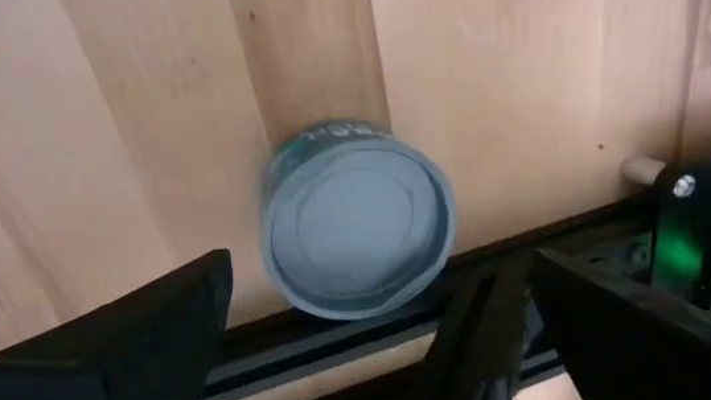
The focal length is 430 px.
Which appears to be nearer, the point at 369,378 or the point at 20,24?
the point at 20,24

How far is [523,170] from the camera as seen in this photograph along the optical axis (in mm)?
176

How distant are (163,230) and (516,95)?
13.7 centimetres

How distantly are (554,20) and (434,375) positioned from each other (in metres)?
0.130

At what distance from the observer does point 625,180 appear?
0.192 metres

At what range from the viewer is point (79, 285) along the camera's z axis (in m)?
0.146

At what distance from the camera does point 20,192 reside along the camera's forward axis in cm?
13.0

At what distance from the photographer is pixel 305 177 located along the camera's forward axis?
121 millimetres

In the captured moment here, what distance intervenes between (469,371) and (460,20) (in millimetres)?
114

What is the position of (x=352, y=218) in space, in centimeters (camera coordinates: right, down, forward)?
(-0.1, 0.6, 13.2)

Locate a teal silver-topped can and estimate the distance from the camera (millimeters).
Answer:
(357, 221), 133 millimeters

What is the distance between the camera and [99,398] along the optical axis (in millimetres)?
59

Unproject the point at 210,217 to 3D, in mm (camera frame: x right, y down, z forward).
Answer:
(-51, 6, 149)

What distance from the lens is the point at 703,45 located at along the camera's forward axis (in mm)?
177

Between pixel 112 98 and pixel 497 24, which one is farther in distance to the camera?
pixel 497 24

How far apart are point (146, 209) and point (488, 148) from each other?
0.127 meters

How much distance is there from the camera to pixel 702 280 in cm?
19.7
